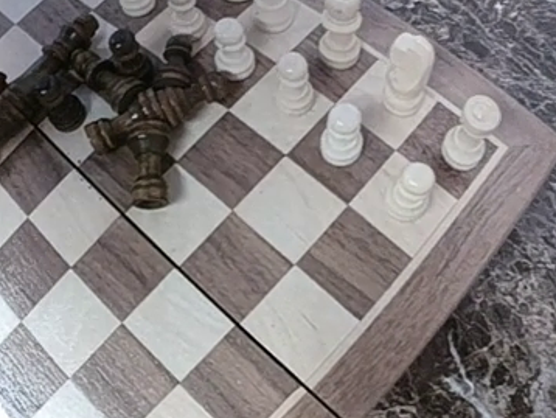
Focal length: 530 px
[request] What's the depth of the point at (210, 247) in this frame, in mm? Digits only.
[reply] 192
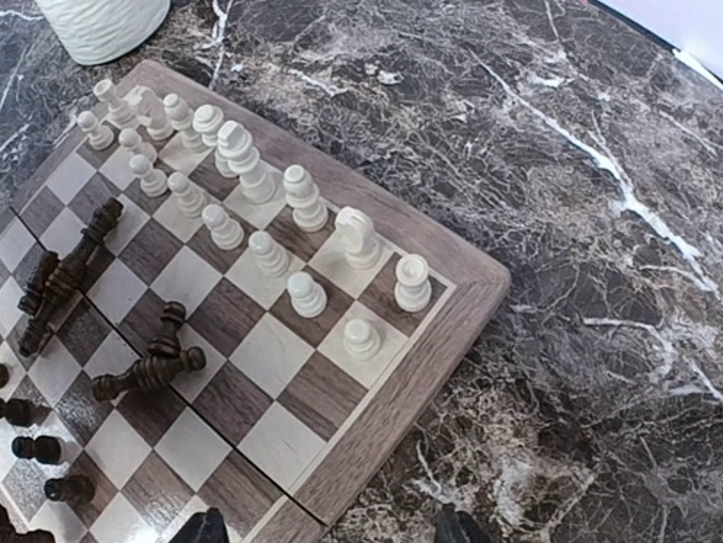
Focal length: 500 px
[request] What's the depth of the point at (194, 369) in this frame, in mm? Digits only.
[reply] 220
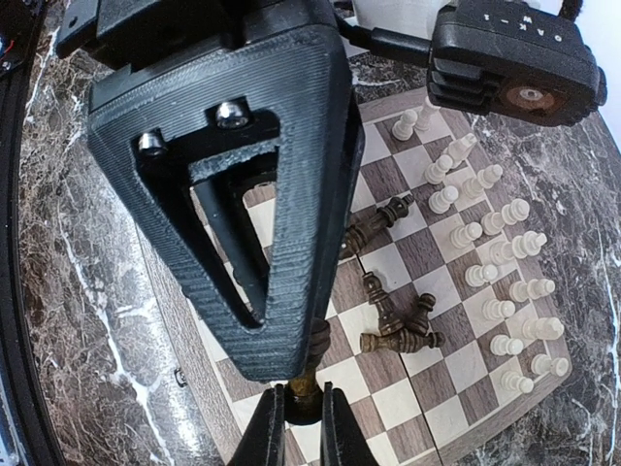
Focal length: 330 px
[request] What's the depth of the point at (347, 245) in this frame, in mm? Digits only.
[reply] 212
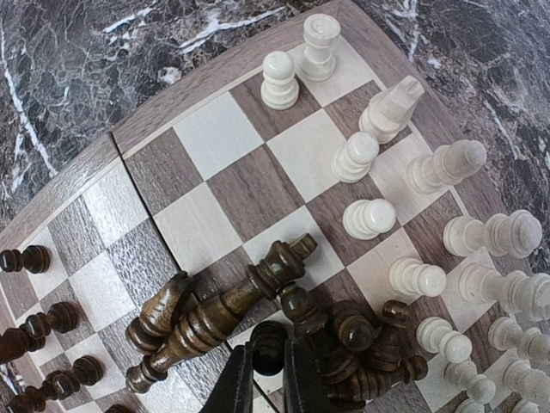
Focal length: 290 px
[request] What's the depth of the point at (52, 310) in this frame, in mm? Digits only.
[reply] 110
